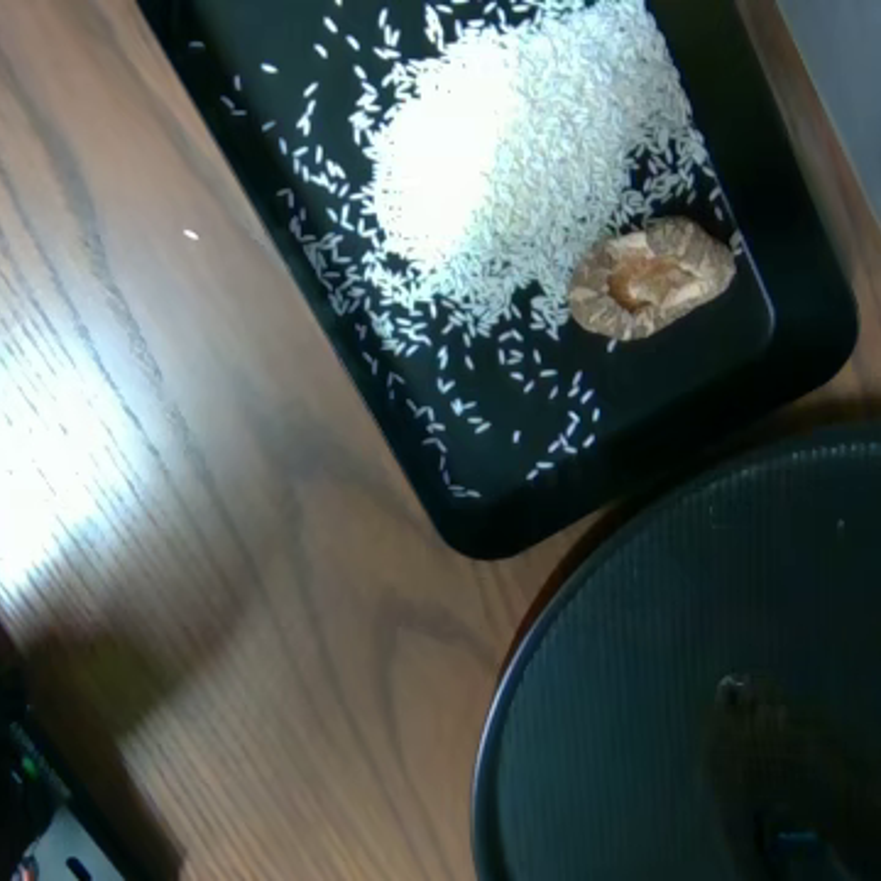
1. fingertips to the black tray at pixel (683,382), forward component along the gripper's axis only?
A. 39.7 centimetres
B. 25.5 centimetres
B
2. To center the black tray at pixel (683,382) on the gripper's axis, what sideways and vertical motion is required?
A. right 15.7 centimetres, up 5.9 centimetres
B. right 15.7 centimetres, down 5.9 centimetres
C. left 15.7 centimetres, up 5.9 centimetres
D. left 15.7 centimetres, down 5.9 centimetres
B
